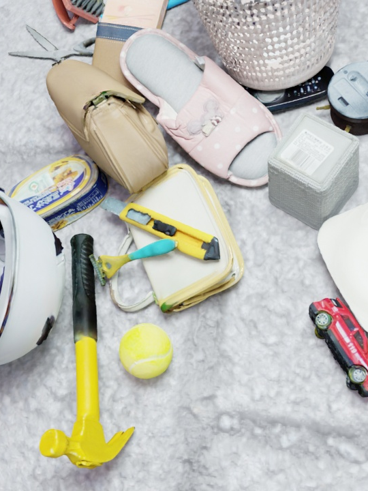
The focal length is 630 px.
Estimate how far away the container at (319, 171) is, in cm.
75.2
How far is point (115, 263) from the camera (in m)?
0.758
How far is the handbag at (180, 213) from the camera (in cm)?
80.3
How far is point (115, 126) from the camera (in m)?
0.753
